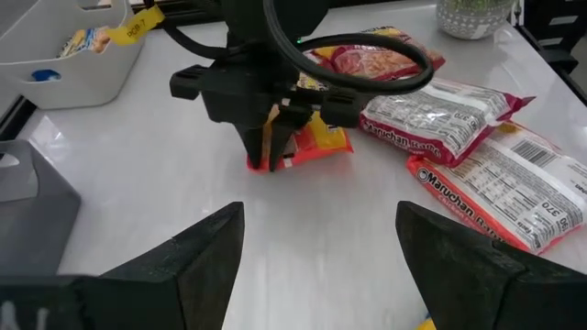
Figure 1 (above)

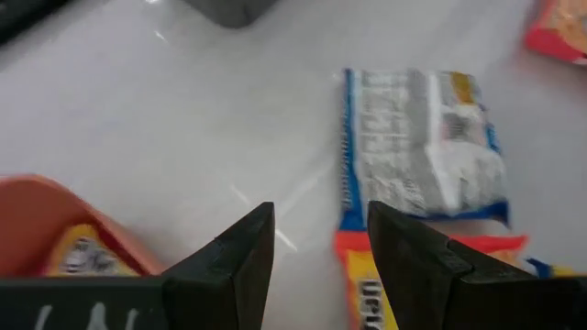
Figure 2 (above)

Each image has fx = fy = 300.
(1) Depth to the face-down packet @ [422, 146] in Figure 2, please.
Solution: Approximately 199 mm
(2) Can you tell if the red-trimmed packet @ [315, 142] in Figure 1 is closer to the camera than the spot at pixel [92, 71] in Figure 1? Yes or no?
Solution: Yes
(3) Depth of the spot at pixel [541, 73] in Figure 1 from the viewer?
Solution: Approximately 369 mm
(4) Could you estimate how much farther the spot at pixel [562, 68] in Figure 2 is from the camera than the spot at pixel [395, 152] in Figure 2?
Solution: Approximately 55 mm
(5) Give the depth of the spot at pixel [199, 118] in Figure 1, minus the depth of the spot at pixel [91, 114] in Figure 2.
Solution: 142 mm
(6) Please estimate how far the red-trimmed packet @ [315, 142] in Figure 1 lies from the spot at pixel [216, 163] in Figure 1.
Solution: Approximately 122 mm
